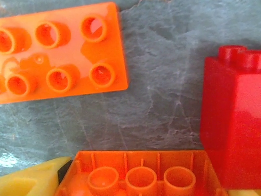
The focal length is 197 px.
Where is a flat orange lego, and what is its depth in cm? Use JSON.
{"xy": [49, 50], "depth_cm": 7.1}
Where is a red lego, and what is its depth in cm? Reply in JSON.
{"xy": [252, 121], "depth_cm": 5.5}
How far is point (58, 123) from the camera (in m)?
0.092
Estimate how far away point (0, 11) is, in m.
0.077
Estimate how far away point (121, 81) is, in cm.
7.4
